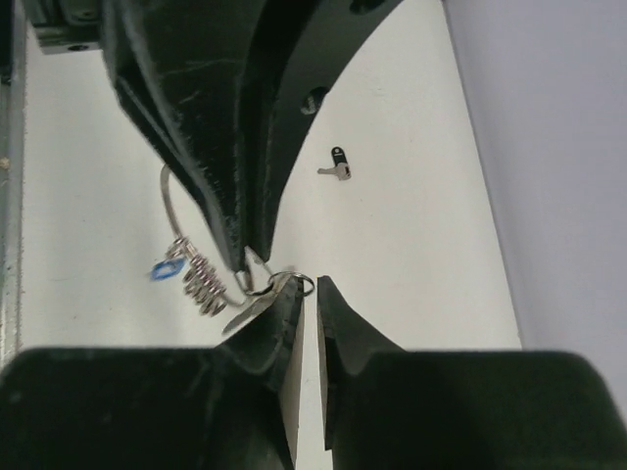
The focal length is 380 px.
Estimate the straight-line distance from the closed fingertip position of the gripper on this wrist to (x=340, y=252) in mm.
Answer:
366

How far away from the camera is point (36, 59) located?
0.382 metres

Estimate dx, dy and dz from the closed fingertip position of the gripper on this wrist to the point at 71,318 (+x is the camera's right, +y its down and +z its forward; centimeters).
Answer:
(-22.1, 5.6, 19.5)

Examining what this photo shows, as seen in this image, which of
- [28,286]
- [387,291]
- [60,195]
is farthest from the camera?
[387,291]

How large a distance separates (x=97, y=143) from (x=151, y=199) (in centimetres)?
7.7

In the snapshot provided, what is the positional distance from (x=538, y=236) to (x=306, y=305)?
0.453 metres

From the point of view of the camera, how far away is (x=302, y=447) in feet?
1.387

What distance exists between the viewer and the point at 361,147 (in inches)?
22.84

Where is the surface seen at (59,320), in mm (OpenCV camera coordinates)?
(-231, 75, 340)

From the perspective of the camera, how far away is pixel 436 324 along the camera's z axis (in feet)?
1.868

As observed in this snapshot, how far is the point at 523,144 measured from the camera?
0.683 m

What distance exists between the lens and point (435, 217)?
62.5 cm

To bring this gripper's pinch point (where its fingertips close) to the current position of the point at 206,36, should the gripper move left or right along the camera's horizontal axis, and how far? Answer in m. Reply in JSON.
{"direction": "left", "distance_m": 0.017}

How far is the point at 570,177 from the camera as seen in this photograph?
2.028 ft

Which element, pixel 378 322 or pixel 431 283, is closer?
pixel 378 322

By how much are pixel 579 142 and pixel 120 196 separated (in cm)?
67.1

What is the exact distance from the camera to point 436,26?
0.766 metres

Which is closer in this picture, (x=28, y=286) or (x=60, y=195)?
(x=28, y=286)

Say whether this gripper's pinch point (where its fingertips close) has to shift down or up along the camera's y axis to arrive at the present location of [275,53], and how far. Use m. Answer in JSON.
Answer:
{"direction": "up", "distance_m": 0.057}

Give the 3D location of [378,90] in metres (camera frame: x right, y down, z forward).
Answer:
(0.106, -0.245, 0.631)

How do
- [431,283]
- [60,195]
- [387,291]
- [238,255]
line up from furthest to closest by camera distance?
1. [431,283]
2. [387,291]
3. [60,195]
4. [238,255]

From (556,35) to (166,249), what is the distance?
0.705 metres

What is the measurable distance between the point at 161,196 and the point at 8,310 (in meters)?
0.170

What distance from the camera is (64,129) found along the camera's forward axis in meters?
0.379

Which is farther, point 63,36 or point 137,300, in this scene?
point 137,300

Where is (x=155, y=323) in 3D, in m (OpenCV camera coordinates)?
(-0.159, 0.086, 0.379)

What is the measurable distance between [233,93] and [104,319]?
1.138ft
